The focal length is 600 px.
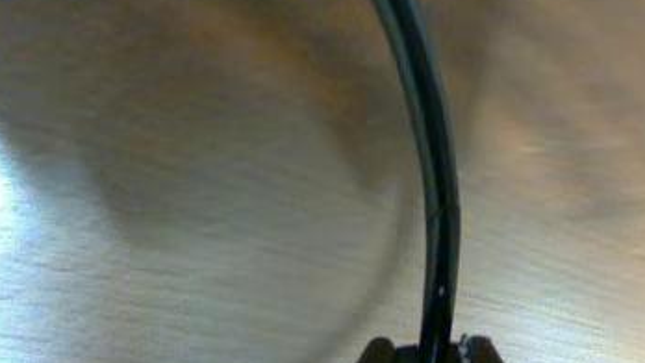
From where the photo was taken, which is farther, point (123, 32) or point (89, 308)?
point (89, 308)

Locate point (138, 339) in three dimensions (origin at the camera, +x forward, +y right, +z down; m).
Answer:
(0.113, -0.031, 0.027)

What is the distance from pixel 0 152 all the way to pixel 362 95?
4.8cm

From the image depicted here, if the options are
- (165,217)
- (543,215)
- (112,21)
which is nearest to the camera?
(112,21)

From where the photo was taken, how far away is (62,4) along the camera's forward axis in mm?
74

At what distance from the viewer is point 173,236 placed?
0.100 metres

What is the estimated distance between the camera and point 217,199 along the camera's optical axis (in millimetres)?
97

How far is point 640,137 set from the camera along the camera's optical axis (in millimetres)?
112

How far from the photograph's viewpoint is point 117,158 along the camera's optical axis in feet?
0.292

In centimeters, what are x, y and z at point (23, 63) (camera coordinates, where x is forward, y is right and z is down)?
(7.8, -3.5, -1.4)

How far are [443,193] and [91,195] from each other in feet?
0.182

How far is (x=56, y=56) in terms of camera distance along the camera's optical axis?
0.256 feet

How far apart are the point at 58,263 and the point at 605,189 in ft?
0.330

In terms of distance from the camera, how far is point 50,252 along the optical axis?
0.316 ft

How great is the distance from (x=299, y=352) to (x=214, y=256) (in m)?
0.034

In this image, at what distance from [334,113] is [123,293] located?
0.150 feet

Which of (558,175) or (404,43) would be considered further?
(558,175)

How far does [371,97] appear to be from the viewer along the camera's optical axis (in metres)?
0.092

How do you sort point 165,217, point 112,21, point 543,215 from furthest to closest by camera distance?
point 543,215
point 165,217
point 112,21

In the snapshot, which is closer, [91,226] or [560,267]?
[91,226]

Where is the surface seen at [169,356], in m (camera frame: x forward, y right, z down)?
(0.117, -0.027, 0.032)

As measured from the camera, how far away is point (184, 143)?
0.295 feet

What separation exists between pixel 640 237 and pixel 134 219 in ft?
0.361
